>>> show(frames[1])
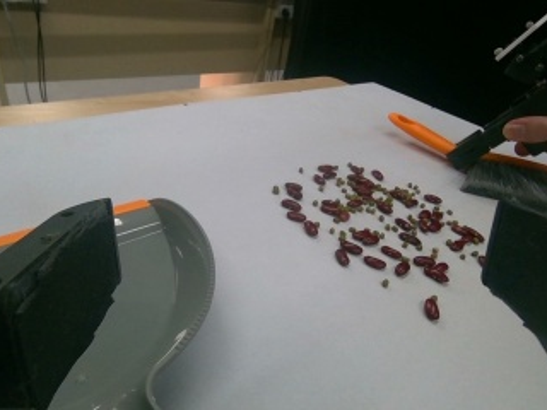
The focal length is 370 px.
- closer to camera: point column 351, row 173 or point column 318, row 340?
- point column 318, row 340
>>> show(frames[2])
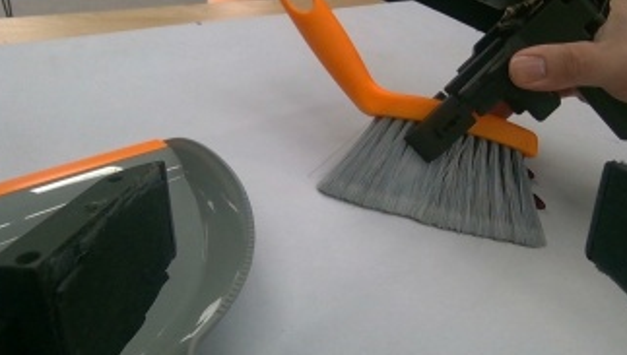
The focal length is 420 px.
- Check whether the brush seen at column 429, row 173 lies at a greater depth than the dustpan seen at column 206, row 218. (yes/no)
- yes
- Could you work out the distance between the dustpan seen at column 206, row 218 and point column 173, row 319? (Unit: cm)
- 6 centimeters
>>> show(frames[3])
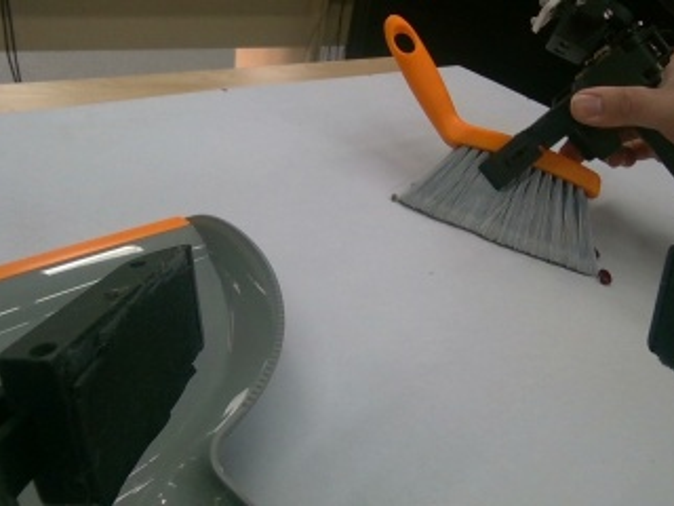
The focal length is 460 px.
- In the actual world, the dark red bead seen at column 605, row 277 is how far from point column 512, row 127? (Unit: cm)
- 27 centimeters
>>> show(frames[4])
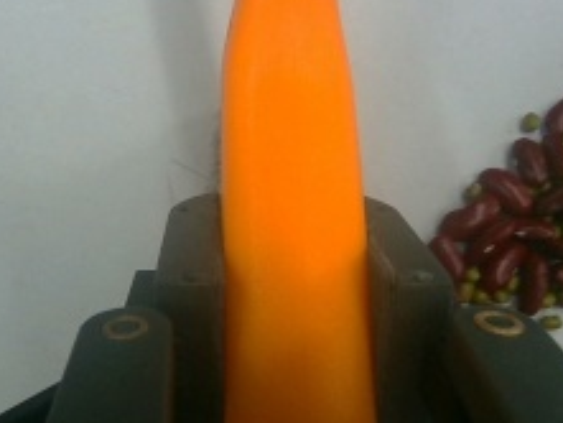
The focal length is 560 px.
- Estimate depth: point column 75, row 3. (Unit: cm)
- 17 centimeters
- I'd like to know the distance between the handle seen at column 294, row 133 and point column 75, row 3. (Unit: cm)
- 12 centimeters
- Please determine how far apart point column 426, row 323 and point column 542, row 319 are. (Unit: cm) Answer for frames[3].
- 7 centimeters
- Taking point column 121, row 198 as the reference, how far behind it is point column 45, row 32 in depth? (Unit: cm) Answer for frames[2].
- 32 centimeters
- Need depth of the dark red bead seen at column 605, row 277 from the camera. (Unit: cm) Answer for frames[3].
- 30 centimeters
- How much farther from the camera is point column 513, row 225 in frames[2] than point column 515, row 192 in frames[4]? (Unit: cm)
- 11 centimeters
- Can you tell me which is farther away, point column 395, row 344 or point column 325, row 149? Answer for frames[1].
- point column 325, row 149
